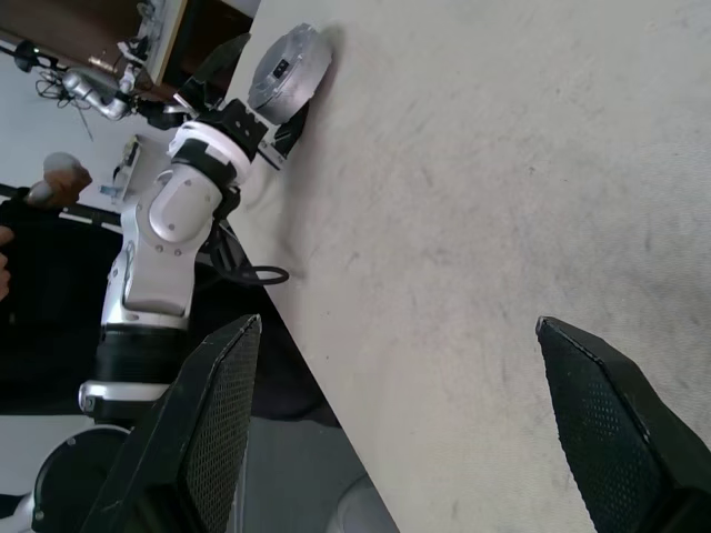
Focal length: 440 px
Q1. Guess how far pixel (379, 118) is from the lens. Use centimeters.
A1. 29.4 cm

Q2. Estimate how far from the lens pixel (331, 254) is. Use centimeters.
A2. 30.4 cm

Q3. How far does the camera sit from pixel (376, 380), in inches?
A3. 9.5 in

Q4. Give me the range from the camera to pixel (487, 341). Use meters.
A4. 0.190 m

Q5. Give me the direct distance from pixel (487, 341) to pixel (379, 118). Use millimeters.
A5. 172 mm

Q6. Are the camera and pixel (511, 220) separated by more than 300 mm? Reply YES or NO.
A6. NO

